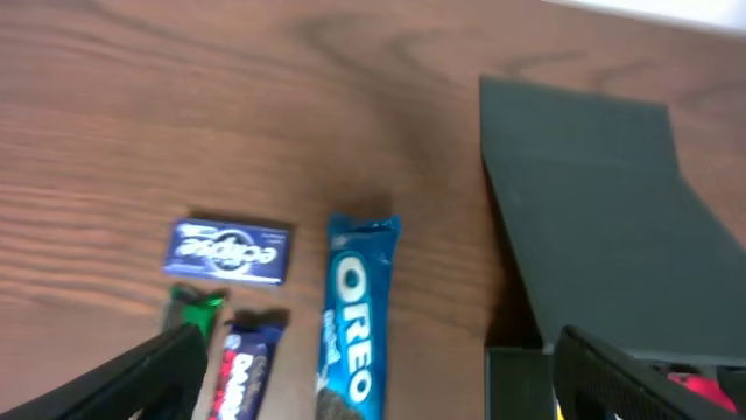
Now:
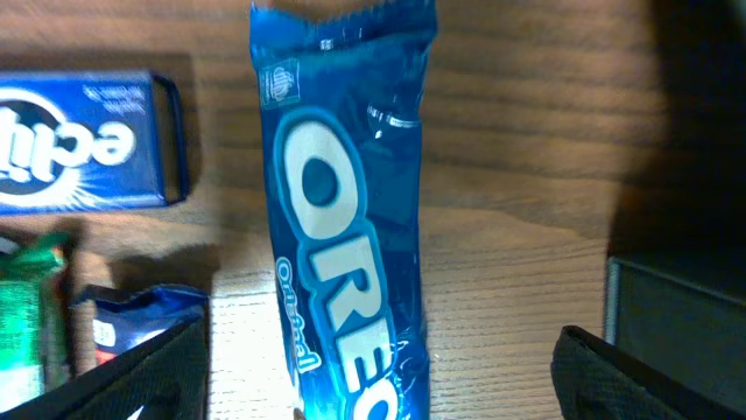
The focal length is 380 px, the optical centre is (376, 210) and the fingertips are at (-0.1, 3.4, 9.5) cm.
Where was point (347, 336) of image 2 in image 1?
[353, 346]
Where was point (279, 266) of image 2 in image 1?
[326, 315]
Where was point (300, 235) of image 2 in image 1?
[339, 299]
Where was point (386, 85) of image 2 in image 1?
[380, 247]
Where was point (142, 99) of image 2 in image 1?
[283, 239]
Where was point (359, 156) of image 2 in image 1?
[369, 271]
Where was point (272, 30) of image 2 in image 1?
[340, 222]
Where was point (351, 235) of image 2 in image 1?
[360, 301]
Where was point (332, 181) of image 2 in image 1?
[357, 279]
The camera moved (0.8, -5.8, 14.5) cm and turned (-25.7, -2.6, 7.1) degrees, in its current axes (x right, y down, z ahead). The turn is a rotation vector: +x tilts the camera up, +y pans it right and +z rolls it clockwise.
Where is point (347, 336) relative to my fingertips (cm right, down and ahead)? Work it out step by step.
Same point in image 1: (353, 346)
Lens distortion: small
Without the rotation = (353, 346) rotated by (25.7, 2.6, -7.1) degrees = (377, 171)
Shift in y = 171 - 336 = -165 px
Pixels from centre = 171 - 210 = -39 px
Depth = (focal length * move down - pixels from centre * move ahead) / shift = (380 * (-5.8) - (-39) * 14.5) / (-165) = (-2204 - (-565.5)) / (-165) = -1638.5 / (-165) = 9.9 cm
Right of the camera = (x - centre x) * depth / focal length = (347 - 376) * 9.9 / 380 = -0.8 cm
Down from the camera = (y - centre y) * depth / focal length = (336 - 210) * 9.9 / 380 = 3.3 cm
From the fingertips = (right, down, depth) - fingertips = (-0.8, 3.3, 9.9) - (-0.1, 3.4, 9.5) = (-0.7, -0.1, 0.4) cm
Between the fingers? yes
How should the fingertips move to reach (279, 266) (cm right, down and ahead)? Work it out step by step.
Same point in image 1: (326, 315)
Lens distortion: small
Without the rotation = (326, 315) rotated by (25.7, 2.6, -7.1) degrees = (347, 146)
Shift in y = 146 - 266 = -120 px
Pixels from centre = 146 - 210 = -64 px
Depth = (focal length * move down - pixels from centre * move ahead) / shift = (380 * (-5.8) - (-64) * 14.5) / (-120) = (-2204 - (-928)) / (-120) = -1276 / (-120) = 10.6 cm
Right of the camera = (x - centre x) * depth / focal length = (279 - 376) * 10.6 / 380 = -2.7 cm
Down from the camera = (y - centre y) * depth / focal length = (266 - 210) * 10.6 / 380 = 1.6 cm
From the fingertips = (right, down, depth) - fingertips = (-2.7, 1.6, 10.6) - (-0.1, 3.4, 9.5) = (-2.6, -1.8, 1.1) cm
Between the fingers? no
